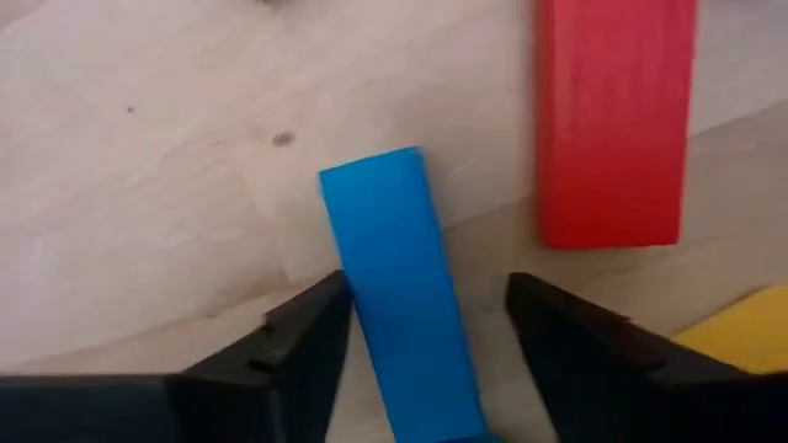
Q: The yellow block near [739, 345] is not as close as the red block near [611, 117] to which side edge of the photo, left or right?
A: left
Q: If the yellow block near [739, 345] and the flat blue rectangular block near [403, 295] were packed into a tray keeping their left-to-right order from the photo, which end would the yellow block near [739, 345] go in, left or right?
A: right
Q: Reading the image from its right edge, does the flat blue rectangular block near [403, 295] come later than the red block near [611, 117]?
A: yes
